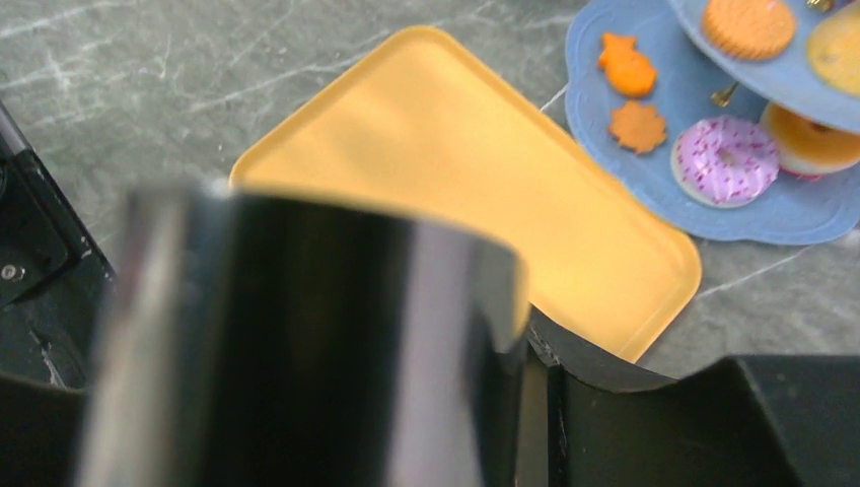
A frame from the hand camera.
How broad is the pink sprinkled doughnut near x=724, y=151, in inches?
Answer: 2.8 inches
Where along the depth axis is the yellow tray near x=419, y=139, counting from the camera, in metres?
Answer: Somewhere near 0.354 metres.
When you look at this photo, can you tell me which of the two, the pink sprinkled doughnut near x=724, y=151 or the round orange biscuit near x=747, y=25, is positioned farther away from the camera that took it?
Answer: The pink sprinkled doughnut is further.
